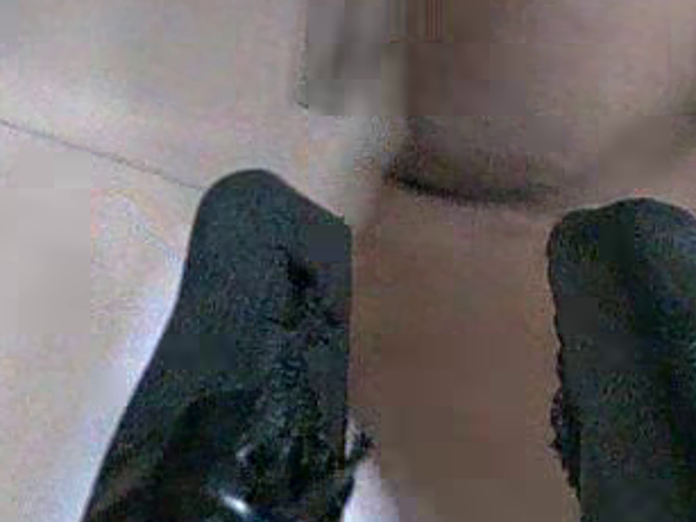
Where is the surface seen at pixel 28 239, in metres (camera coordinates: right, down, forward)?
(-0.328, -0.024, 0.963)

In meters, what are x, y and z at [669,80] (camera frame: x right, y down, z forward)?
(0.202, -0.112, 0.556)

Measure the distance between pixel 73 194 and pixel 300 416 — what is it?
3.247 feet

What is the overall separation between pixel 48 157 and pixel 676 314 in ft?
3.43

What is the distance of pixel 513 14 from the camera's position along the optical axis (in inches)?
17.06

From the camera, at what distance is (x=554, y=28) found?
17.41 inches

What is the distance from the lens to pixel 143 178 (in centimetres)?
103.6

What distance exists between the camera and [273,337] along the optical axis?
0.07m

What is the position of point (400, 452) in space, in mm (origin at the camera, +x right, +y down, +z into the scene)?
(25, 87, 436)

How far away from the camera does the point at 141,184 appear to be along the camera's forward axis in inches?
40.58

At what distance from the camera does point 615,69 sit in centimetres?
48.9

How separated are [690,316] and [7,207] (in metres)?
1.00

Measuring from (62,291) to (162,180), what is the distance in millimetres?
180

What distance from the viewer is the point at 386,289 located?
0.49 metres

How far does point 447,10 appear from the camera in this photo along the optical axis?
1.424 ft

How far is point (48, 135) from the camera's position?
1.07m
